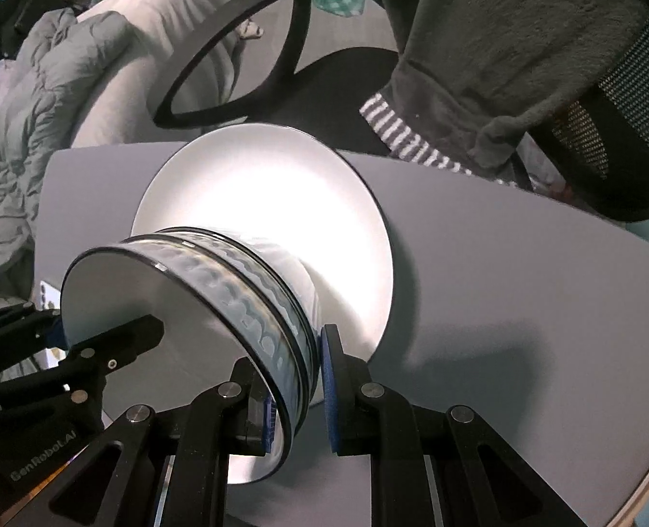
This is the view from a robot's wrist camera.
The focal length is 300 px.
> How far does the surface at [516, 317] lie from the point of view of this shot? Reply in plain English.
Measured from the camera, the surface at [516, 317] is 6.4 inches away.
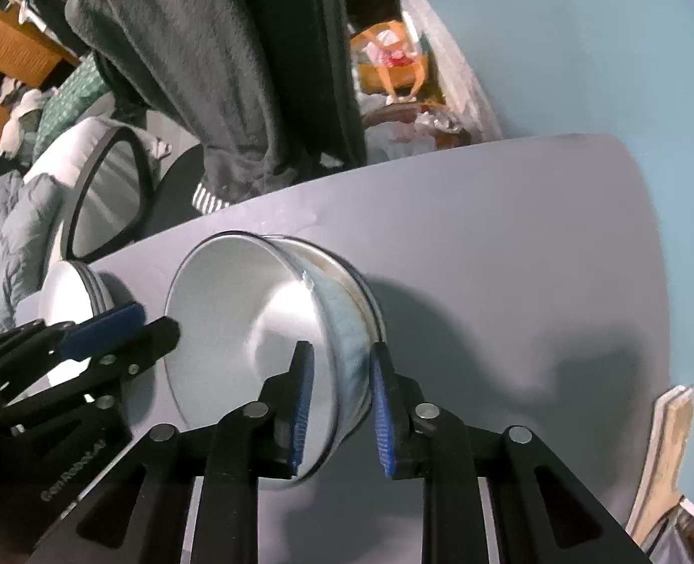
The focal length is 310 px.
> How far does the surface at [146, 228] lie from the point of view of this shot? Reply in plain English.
Measured from the camera, the surface at [146, 228] is 20.0 inches away.
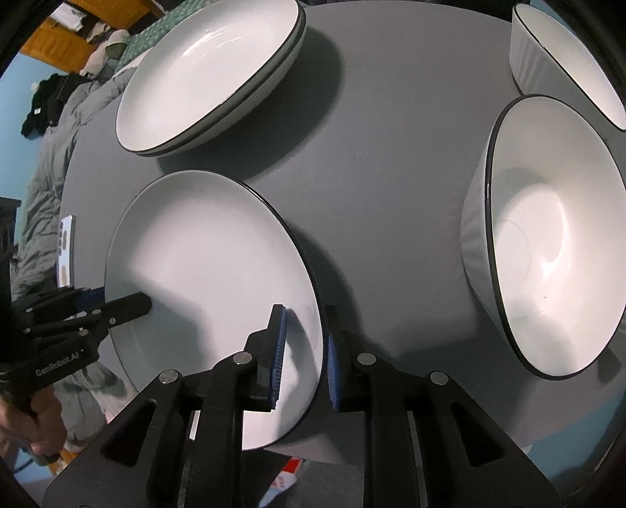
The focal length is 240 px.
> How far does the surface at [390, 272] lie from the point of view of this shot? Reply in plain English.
Measured from the camera, the surface at [390, 272] is 4.1 inches away.
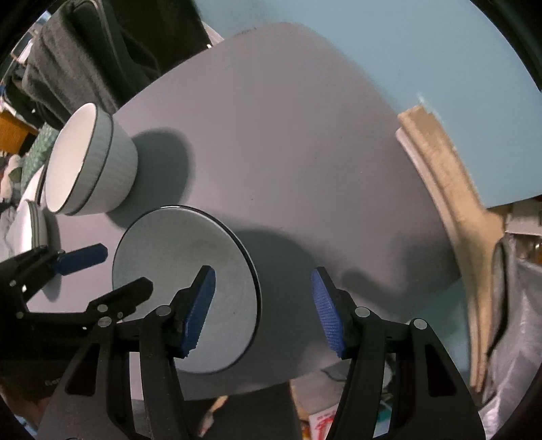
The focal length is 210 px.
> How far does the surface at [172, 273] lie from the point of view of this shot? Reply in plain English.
Measured from the camera, the surface at [172, 273] is 5.6 inches away.
